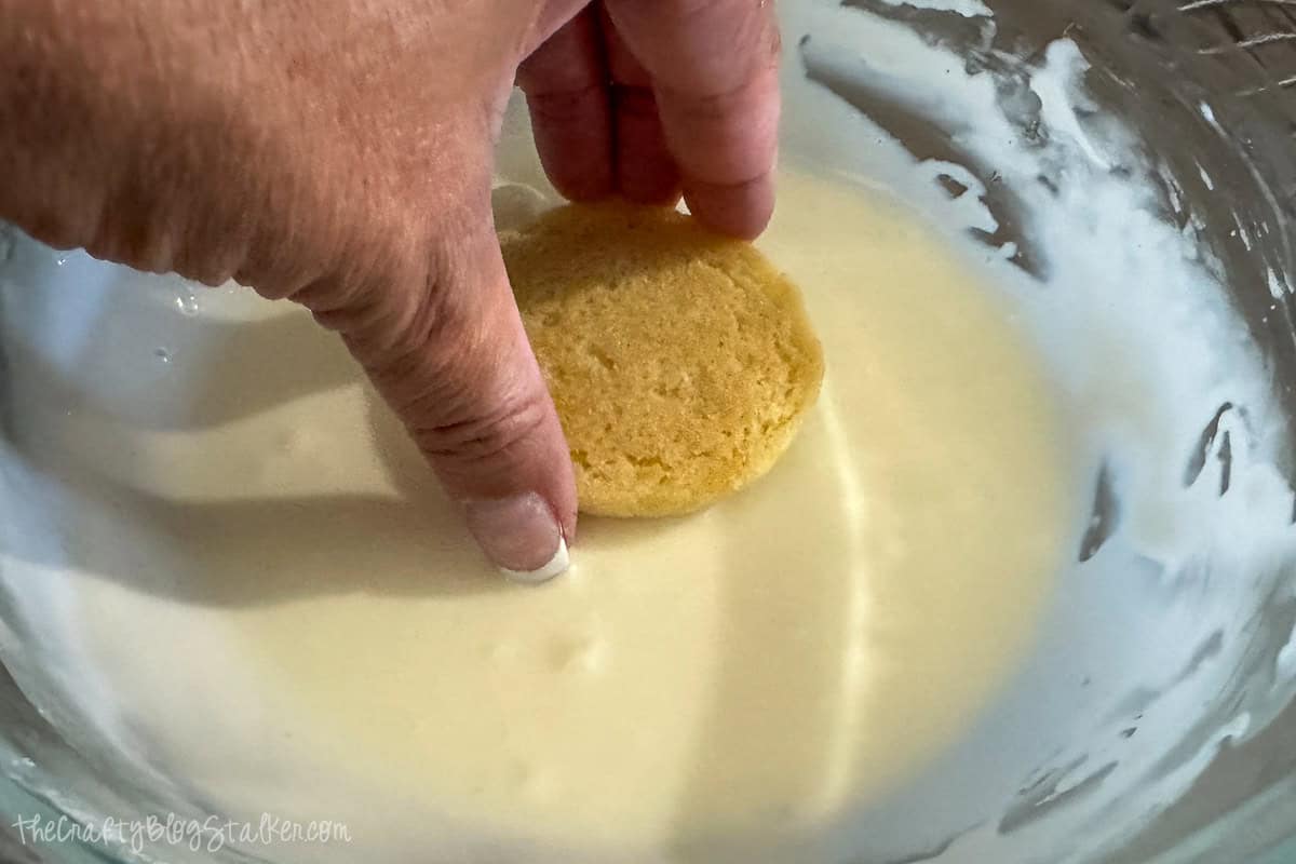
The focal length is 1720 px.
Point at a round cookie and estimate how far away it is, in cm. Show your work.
Position in the image: (661, 354)
Edges: (555, 212), (754, 478)
Size in the image = √((754 − 555)² + (478 − 212)²) = 332 px
Physical size ≈ 4.7 cm
Depth = focal length × physical size ÷ size in the image = 1720 × 4.7 ÷ 332 = 24.3 cm
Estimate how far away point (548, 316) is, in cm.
24.6
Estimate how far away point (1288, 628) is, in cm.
21.4
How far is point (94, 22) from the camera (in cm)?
15.3
